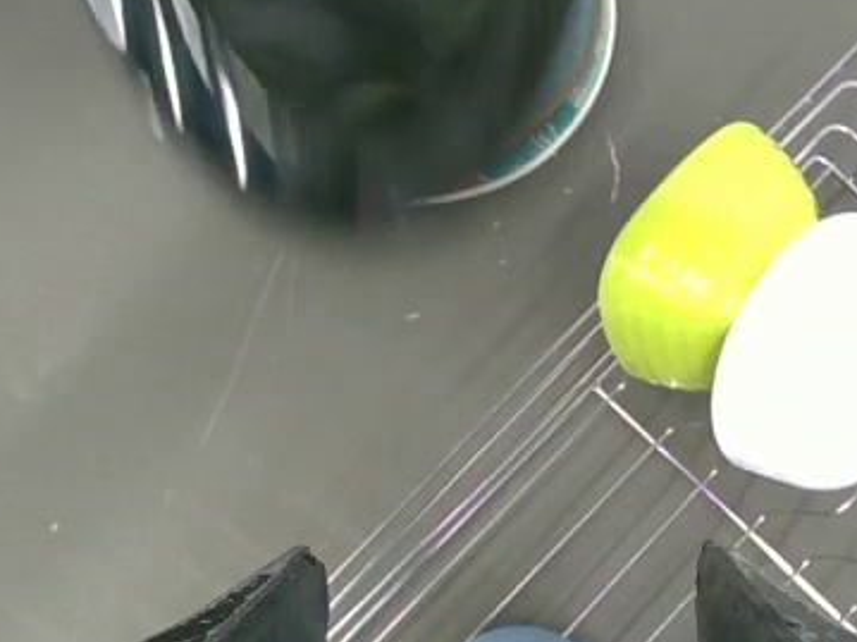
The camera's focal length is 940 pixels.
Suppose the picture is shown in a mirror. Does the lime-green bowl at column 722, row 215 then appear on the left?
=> yes
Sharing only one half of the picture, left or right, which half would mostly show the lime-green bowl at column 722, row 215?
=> right
